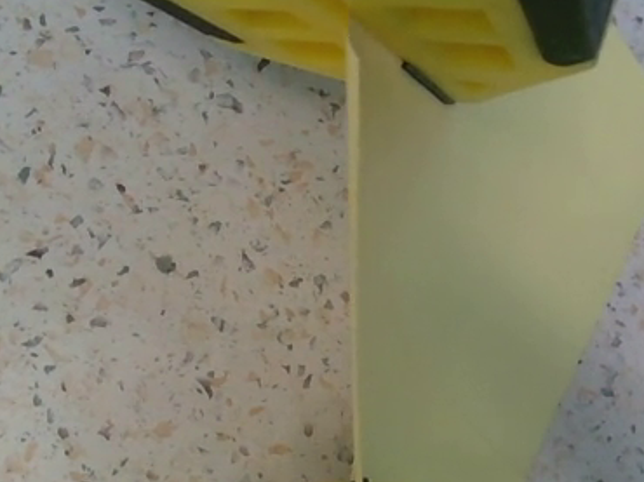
The z-distance from the camera to point (300, 321) is 0.135 metres.
Of point (352, 388) and point (357, 7), the shallower in depth is point (357, 7).
Point (340, 347) has a depth from the camera of 0.135 metres.
The depth of point (441, 345) is 0.136 metres.
The z-distance from the camera to point (531, 244) is 0.149 metres.
From the lens, point (122, 187) is about 0.134 metres away.
